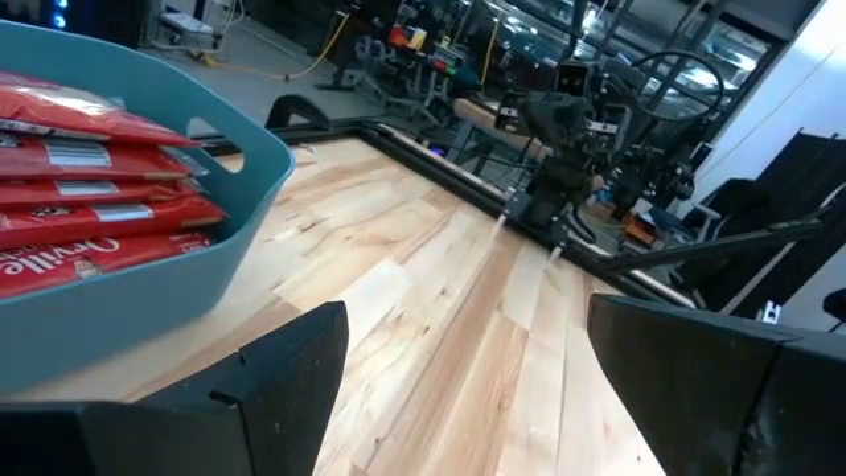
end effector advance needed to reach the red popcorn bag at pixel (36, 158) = 0.117m
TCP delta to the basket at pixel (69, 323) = left 0.175m / down 0.046m / forward 0.073m
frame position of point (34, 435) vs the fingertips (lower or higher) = lower
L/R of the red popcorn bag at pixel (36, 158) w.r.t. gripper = left
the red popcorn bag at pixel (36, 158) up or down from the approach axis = up
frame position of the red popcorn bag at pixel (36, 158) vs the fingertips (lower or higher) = higher
